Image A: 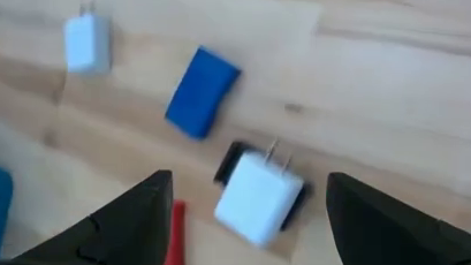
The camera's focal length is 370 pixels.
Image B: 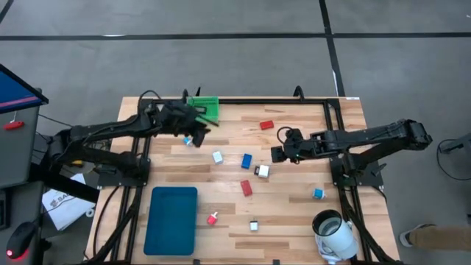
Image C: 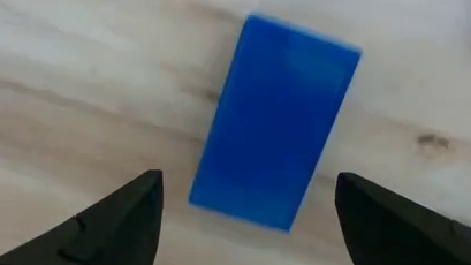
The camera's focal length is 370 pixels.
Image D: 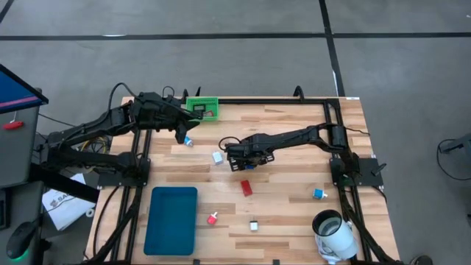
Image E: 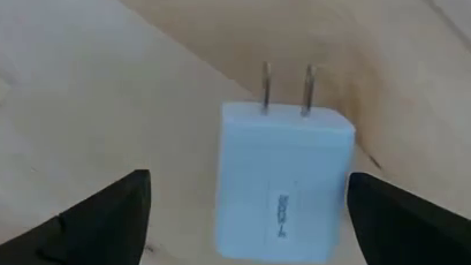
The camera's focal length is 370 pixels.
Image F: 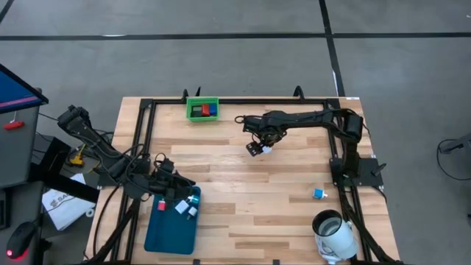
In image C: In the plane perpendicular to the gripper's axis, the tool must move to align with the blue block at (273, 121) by 0.7 cm right and 1.6 cm up.
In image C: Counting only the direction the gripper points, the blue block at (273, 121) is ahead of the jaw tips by 1.0 cm.
